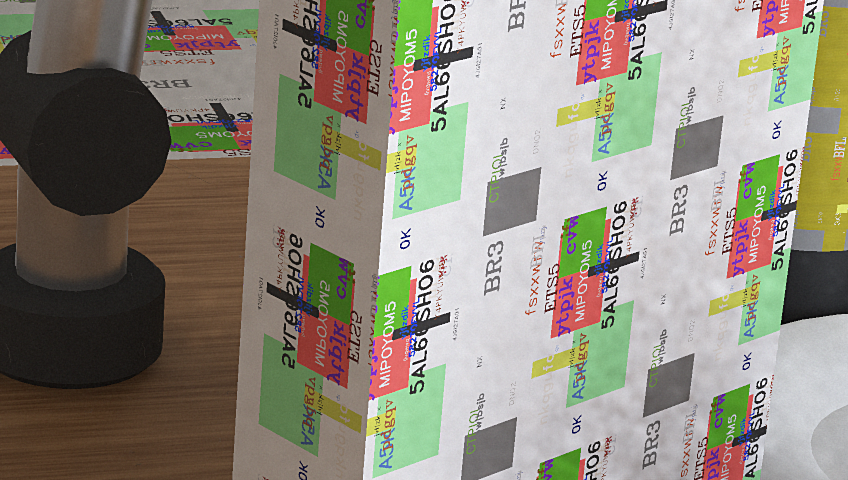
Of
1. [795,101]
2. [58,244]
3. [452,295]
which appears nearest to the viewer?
[452,295]

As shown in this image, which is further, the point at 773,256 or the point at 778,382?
the point at 778,382

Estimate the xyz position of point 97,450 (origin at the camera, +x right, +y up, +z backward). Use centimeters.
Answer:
(-11.6, -7.5, -105.0)

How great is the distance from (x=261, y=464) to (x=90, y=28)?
218 millimetres

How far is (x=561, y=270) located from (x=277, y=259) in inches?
3.54

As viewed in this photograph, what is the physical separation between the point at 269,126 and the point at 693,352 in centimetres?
18.1

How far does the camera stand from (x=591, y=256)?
91.3 cm

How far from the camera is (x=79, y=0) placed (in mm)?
1050

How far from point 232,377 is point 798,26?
28.2 centimetres

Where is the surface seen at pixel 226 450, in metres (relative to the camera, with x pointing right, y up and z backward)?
(-0.071, -0.076, -1.057)

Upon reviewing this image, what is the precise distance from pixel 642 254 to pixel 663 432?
7.2 centimetres

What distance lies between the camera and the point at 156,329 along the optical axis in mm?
1107

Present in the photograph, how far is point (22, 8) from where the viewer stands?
4.030 m

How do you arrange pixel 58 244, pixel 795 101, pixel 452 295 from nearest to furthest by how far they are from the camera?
pixel 452 295 < pixel 795 101 < pixel 58 244

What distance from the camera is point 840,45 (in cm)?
113.6

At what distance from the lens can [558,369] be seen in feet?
3.017

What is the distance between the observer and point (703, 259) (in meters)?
0.954

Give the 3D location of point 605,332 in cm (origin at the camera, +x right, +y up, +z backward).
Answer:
(5.7, -2.9, -93.0)

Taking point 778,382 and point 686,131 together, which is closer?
point 686,131

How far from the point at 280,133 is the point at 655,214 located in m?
0.134

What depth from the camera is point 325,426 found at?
0.879 meters

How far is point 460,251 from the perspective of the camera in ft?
2.848
